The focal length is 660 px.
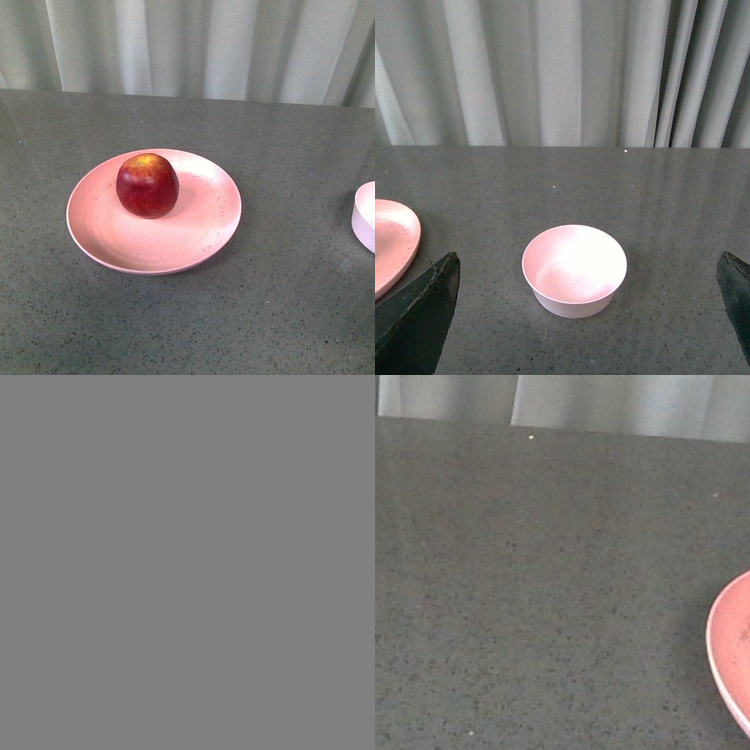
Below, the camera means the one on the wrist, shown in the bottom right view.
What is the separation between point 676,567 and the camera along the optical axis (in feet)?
1.746

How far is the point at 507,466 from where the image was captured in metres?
0.656

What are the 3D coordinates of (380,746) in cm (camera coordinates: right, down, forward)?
(-10.3, 10.4, 37.2)

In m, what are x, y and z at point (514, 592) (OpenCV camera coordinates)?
(-0.036, 0.022, 0.493)

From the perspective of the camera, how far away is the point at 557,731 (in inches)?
15.46

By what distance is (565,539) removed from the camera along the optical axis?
0.555 m

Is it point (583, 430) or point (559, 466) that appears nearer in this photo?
point (559, 466)

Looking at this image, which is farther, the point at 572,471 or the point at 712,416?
the point at 712,416

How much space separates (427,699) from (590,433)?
416mm

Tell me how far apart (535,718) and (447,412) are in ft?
1.451

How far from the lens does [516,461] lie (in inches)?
26.29

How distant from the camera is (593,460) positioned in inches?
26.65

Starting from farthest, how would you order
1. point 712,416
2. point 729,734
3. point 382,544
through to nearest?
point 712,416
point 382,544
point 729,734

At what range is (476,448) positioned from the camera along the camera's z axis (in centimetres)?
68.5

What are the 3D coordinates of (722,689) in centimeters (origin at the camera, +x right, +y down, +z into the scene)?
(9.1, 7.2, 39.6)

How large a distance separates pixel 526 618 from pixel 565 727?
9.7cm

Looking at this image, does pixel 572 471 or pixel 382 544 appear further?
pixel 572 471

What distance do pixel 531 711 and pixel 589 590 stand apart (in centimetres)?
12.5

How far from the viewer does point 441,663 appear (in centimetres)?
42.9

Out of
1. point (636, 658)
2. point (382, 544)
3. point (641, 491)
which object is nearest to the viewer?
point (636, 658)

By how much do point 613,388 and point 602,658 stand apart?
377mm

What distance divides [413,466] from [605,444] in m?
0.207

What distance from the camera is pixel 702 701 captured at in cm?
42.1
